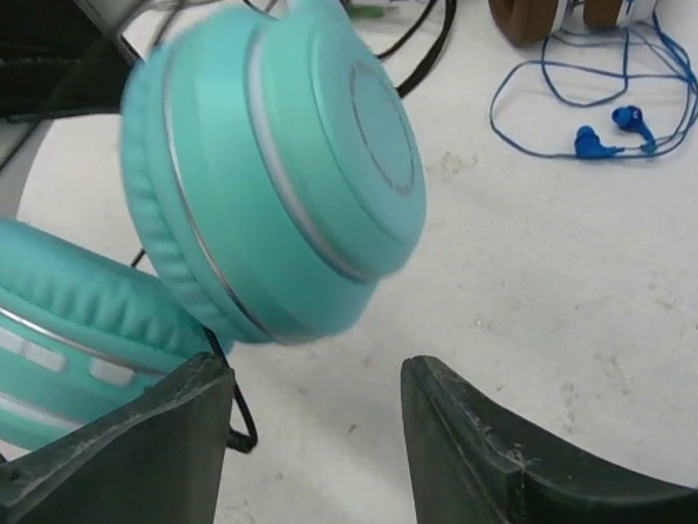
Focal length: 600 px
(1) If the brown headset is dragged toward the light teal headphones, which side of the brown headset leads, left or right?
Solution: left
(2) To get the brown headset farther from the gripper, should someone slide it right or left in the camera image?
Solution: right
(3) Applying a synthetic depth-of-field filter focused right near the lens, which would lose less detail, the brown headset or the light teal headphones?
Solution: the light teal headphones
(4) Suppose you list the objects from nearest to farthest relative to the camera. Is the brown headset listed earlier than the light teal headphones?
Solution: no
